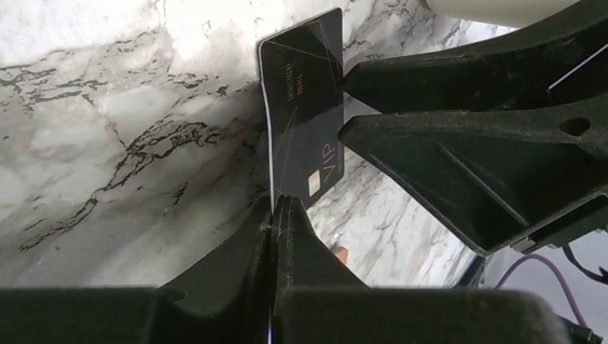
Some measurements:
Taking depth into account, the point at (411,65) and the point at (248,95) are eighty millimetres apart.
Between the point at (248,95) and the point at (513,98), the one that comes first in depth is the point at (248,95).
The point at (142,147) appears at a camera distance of one hundred thirty-three millimetres.
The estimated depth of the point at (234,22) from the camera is one hundred forty-six millimetres.
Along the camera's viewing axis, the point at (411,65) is two hundred three millimetres out.
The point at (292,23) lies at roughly one hundred seventy millimetres from the camera.
